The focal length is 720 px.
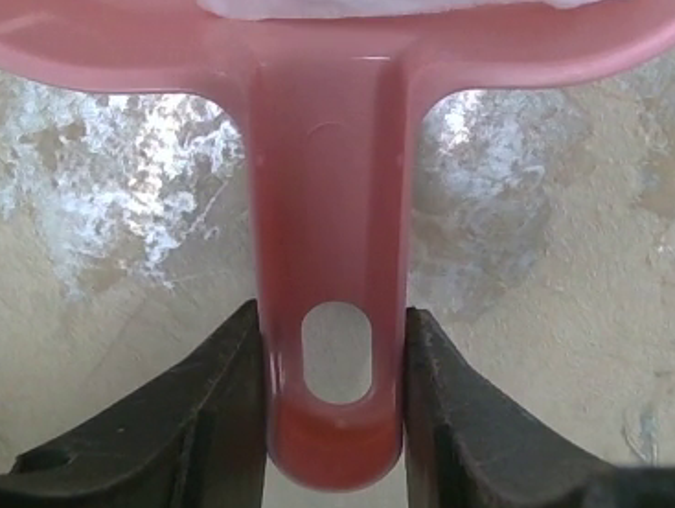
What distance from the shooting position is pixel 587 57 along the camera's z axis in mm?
103

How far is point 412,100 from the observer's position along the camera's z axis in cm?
11.1

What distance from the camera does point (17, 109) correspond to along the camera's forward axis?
0.469 feet

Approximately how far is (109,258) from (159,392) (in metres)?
0.070

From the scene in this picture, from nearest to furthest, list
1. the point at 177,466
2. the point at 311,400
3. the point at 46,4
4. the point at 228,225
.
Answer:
the point at 177,466
the point at 46,4
the point at 311,400
the point at 228,225

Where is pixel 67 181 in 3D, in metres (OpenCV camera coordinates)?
(-0.056, -0.015, 0.151)

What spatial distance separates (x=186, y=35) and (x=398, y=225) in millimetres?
46

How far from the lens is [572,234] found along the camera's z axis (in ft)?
0.515

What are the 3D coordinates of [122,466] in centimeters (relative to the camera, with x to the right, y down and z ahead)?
(-2.1, 2.1, 7.3)

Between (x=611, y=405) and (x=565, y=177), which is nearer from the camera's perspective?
(x=565, y=177)

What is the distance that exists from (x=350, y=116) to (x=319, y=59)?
1.0 cm

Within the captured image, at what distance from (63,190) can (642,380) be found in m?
0.144

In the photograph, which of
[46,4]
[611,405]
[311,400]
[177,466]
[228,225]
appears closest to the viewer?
[177,466]

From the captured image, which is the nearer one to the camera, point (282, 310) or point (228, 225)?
point (282, 310)

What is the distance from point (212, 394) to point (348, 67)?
0.053 meters

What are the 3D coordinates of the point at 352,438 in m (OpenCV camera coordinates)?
(0.003, 0.034, 0.137)

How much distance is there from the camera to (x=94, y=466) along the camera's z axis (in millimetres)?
72

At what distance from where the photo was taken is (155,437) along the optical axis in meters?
0.083

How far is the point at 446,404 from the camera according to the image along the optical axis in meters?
0.092

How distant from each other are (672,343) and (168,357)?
122mm

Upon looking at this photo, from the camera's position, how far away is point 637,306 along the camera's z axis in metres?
0.167

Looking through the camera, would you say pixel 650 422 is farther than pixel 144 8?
Yes

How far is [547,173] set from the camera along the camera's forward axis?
14.9cm
